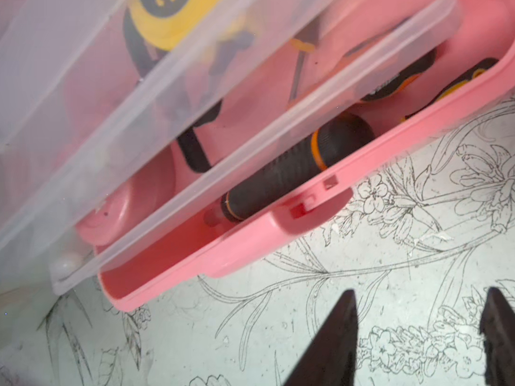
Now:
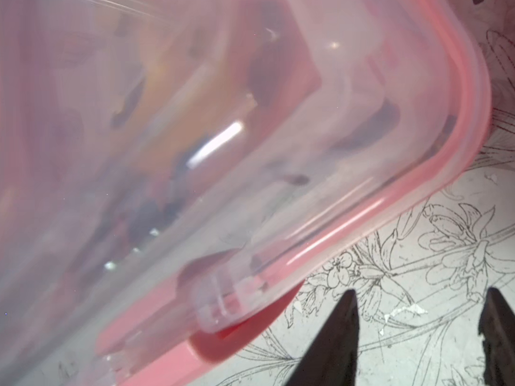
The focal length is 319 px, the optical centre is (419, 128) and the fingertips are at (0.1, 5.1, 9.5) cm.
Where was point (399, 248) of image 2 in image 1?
[431, 182]
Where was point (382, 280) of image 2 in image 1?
[414, 209]
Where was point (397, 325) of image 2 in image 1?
[425, 249]
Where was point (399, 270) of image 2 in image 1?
[430, 201]
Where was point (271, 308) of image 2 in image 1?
[327, 209]
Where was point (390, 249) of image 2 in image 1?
[423, 182]
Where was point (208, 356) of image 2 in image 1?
[285, 229]
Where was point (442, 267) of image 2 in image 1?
[470, 200]
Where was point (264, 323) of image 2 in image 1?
[322, 219]
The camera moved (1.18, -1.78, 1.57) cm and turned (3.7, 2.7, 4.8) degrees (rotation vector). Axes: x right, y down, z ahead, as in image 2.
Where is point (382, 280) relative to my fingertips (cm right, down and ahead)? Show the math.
In image 1: (414, 209)
Lens distortion: small, but non-square pixels can throw off triangulation
Depth ≈ 16.6 cm
Right of the camera ≈ -1.9 cm
Down from the camera ≈ 7.4 cm
Offset = (right, down, depth) - fingertips = (-1.9, 7.4, 16.6) - (0.1, 5.1, 9.5) = (-2.0, 2.3, 7.1) cm
Would closing now pinch that exact spot? no
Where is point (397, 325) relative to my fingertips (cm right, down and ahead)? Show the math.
In image 1: (425, 249)
Lens distortion: small
Corrected for the turn = (425, 249) rotated by (-3.7, -2.7, -4.8) degrees = (421, 273)
Disparity in y = 273 - 325 = -52 px
Pixels from centre = 273 - 128 = 145 px
Depth = (focal length × move down - pixels from centre × move ahead) / disparity = (319 × (-1.78) - 145 × 1.57) / (-52) = (-567.82 - 227.65) / (-52) = -795.47 / (-52) = 15.3 cm
Right of the camera ≈ -1.1 cm
Down from the camera ≈ 8.8 cm
Offset = (right, down, depth) - fingertips = (-1.1, 8.8, 15.3) - (0.1, 5.1, 9.5) = (-1.2, 3.7, 5.8) cm
Would closing now pinch that exact spot? no
